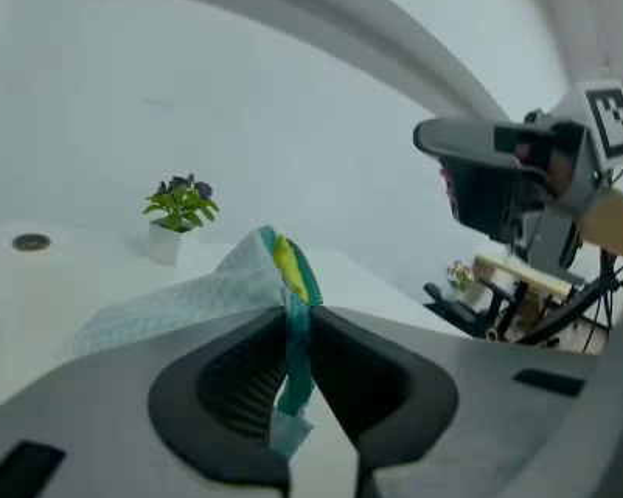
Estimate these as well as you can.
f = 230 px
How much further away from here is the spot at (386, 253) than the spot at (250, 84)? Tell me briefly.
The gap is 47.6 cm.
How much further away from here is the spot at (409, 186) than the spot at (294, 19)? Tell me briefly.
The gap is 43.7 cm.
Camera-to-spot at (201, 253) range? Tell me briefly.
Close to 45.2 cm.
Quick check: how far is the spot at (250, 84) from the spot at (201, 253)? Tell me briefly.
It comes to 43.7 cm.
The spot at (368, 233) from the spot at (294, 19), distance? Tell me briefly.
I get 75.6 cm.
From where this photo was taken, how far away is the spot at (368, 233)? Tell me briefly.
Roughly 87.3 cm.
